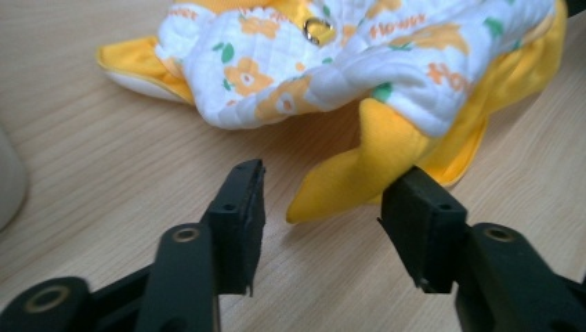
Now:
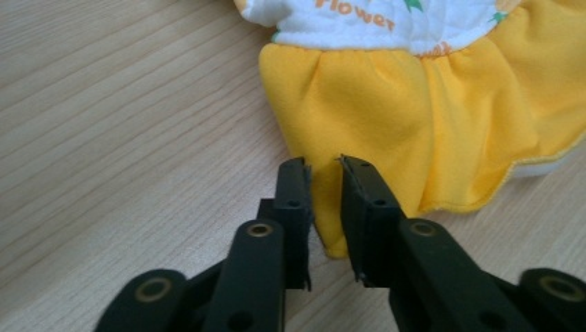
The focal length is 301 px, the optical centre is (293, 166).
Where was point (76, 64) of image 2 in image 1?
[110, 93]
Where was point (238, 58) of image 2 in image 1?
hidden
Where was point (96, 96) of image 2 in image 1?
[125, 115]
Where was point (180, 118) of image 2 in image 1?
[187, 130]
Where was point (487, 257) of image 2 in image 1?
hidden
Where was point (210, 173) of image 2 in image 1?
[209, 168]
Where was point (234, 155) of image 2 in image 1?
[226, 156]
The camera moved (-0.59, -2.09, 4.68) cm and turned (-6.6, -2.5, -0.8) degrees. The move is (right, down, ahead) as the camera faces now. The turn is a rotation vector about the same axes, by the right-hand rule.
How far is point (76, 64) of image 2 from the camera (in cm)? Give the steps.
In image 1: (110, 93)
Lens distortion: small
Without the rotation = (110, 93) rotated by (6.6, 2.5, 0.8) degrees = (123, 55)
Parallax in x = 123 - 76 = 47 px
Pixels from centre = 123 - 293 = -170 px
Depth = (focal length · move right - pixels from centre · move ahead) / parallax = (301 · (-0.59) - (-170) · 4.68) / 47 = (-177.59 - (-795.6)) / 47 = 618.01 / 47 = 13.1 cm
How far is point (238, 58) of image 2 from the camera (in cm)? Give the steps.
In image 1: hidden, so can't triangulate
Depth by eye ≈ 13.9 cm
